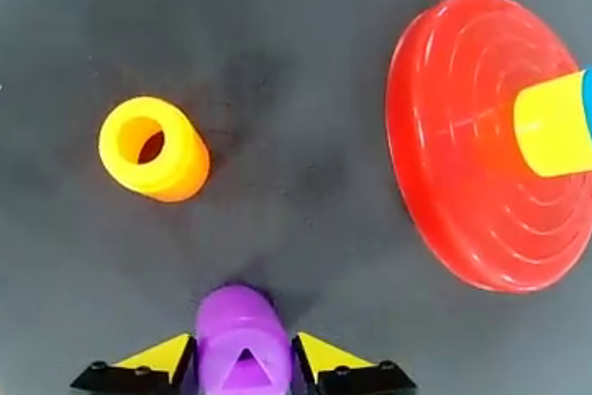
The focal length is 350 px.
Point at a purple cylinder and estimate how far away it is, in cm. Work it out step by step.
Position in the image: (241, 348)
Opposite edges: (197, 349), (291, 349)
Apparent size = 291 - 197 = 94 px
Real size ~ 2.8 cm
Depth = focal length * real size / apparent size = 350 * 2.8 / 94 = 10.4 cm
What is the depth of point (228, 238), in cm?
14.5
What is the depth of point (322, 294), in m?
0.147
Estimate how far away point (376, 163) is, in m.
0.147
